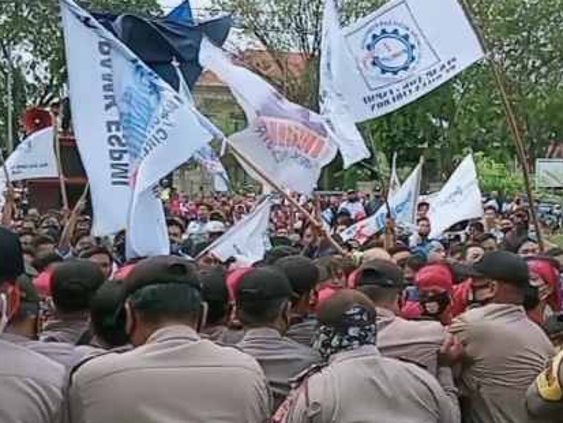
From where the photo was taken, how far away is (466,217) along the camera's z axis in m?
12.6

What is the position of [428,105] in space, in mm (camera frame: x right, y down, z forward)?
(6096, -4376, 47119)

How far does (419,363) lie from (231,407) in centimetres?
138

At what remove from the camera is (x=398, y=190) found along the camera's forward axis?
15124mm

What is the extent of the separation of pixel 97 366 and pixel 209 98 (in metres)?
47.2

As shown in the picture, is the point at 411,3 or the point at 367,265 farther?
the point at 411,3

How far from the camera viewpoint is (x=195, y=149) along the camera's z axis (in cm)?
765

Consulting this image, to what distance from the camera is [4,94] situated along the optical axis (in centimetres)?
4674

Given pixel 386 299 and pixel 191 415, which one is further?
pixel 386 299

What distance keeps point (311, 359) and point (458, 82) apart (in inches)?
1676

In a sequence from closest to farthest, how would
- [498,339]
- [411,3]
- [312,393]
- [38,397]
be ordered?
1. [38,397]
2. [312,393]
3. [498,339]
4. [411,3]

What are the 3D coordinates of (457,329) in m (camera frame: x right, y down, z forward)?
(0.77, 0.51, 4.95)

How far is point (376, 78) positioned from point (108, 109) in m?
2.75

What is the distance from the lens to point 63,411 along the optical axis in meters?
3.44

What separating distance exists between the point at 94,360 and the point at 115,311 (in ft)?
2.40

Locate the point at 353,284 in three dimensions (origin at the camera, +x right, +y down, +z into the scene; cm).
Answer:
(35, 35, 546)

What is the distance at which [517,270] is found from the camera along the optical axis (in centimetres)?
502

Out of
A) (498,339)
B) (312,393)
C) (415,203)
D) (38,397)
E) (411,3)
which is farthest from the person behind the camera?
(415,203)

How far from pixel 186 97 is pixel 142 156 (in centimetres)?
142

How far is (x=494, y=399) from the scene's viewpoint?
4.83m

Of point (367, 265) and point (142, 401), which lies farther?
point (367, 265)

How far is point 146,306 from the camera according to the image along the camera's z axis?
12.3ft

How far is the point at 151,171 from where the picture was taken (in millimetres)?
7427
